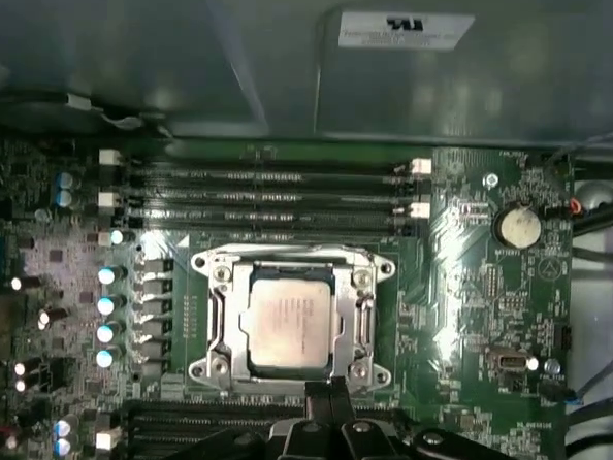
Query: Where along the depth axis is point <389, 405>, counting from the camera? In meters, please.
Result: 0.207 metres
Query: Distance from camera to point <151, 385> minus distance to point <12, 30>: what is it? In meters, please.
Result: 0.096 metres
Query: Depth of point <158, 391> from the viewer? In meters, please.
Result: 0.207 metres
